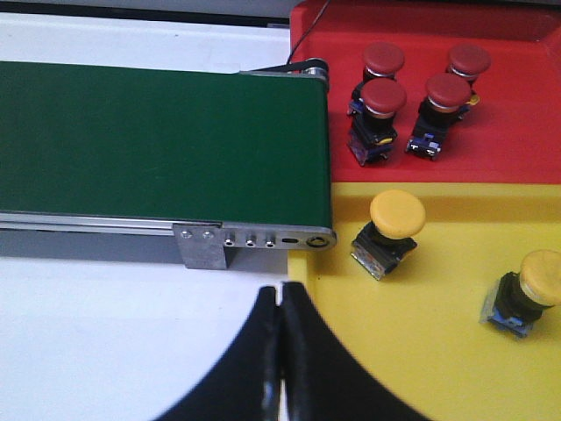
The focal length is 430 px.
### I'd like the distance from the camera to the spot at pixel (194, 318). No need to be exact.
Maybe 13 inches.

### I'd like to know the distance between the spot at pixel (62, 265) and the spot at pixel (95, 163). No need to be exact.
Straight line: 4 inches.

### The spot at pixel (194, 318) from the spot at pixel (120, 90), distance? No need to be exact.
Best guess: 8 inches.

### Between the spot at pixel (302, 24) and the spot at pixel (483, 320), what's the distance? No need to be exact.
Close to 14 inches.

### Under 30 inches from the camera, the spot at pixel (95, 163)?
yes

